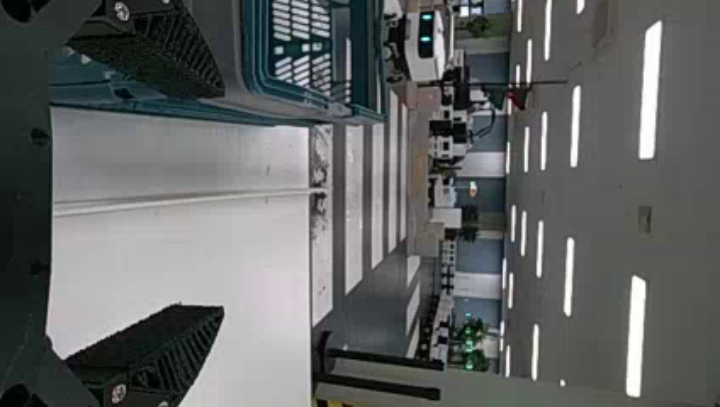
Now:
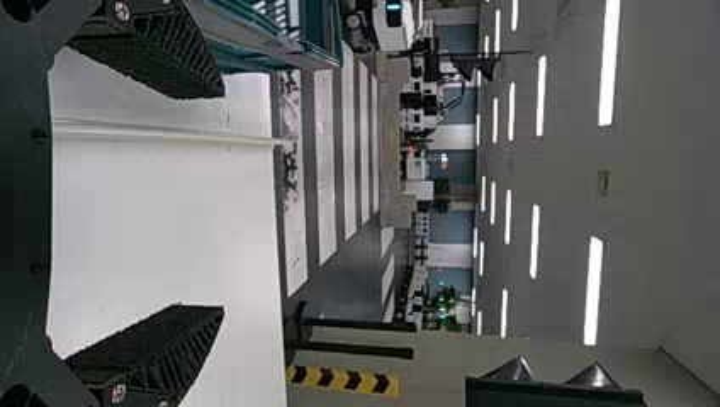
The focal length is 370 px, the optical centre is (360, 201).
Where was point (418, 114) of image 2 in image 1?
[447, 141]
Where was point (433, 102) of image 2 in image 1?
[463, 130]
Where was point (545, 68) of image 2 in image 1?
[580, 97]
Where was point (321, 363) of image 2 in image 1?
[343, 398]
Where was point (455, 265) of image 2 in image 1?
[483, 296]
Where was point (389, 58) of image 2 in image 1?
[420, 87]
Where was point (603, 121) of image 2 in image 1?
[644, 154]
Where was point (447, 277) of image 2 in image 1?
[474, 308]
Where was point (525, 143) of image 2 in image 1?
[558, 173]
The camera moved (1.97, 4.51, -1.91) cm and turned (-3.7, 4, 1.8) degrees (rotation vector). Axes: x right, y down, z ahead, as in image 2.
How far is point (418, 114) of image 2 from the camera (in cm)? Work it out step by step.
Match in image 1: (447, 141)
Lens distortion: small
Corrected for the turn = (447, 141) rotated by (3.7, -4, -1.8) degrees = (419, 115)
Shift in x = 419 − 418 = 1 px, too small to triangulate
Estimated depth ≈ 908.9 cm
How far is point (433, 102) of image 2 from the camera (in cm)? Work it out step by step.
Match in image 1: (463, 130)
Lens distortion: small
Corrected for the turn = (463, 130) rotated by (3.7, -4, -1.8) degrees = (434, 103)
Shift in x = 434 − 433 = 1 px, too small to triangulate
Estimated depth ≈ 932.9 cm
